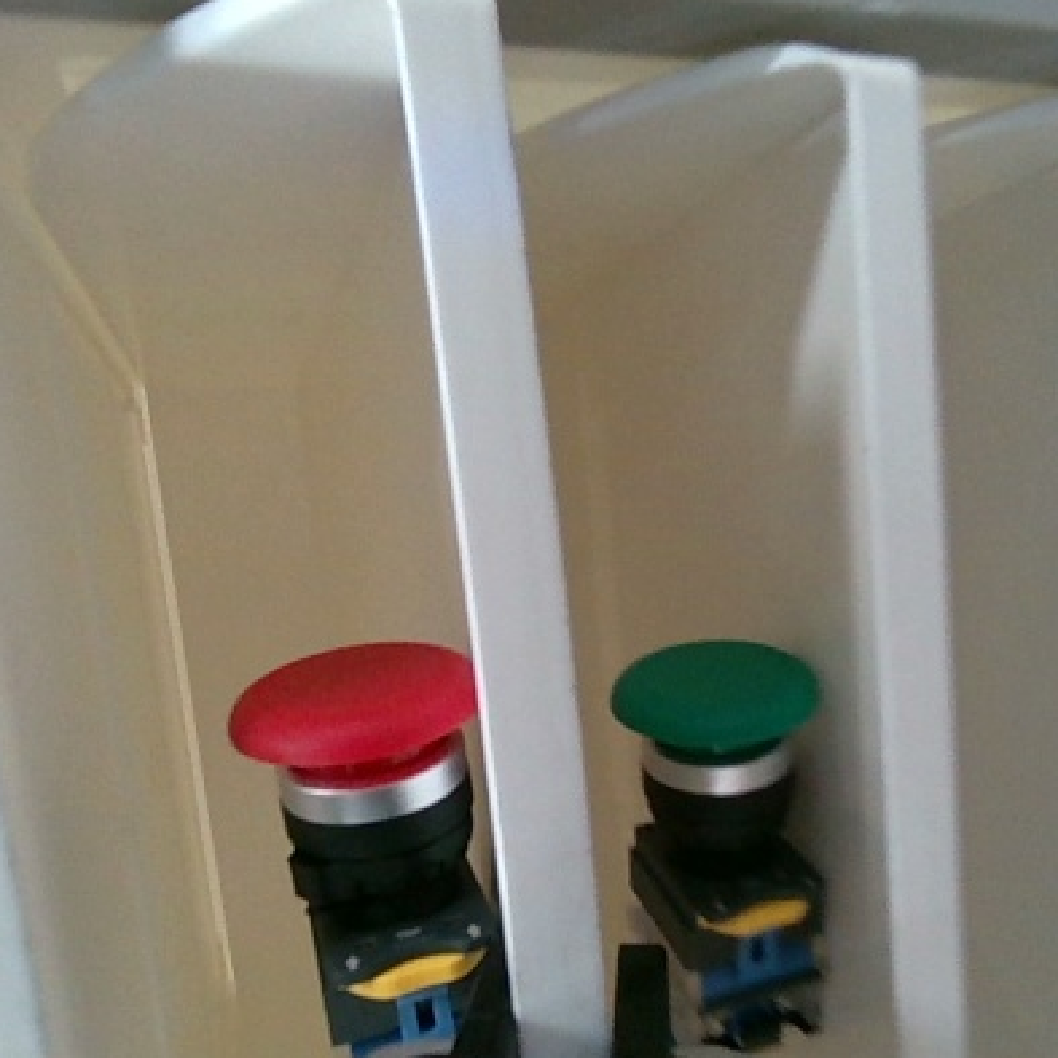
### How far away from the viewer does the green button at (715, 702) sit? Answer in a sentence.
I'd estimate 18.7 cm.

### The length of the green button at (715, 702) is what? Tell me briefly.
Looks like 3.8 cm.

